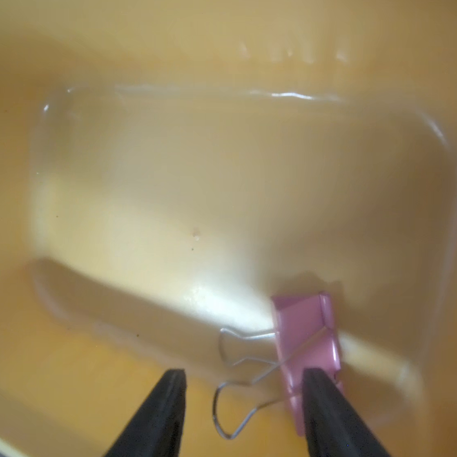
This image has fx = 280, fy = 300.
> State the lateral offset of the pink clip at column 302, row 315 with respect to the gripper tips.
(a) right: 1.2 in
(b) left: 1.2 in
a
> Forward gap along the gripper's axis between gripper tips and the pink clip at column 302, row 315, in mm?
31 mm
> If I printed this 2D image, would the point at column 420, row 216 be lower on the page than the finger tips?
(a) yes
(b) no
b
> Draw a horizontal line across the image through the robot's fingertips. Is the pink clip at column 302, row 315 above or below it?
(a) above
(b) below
a
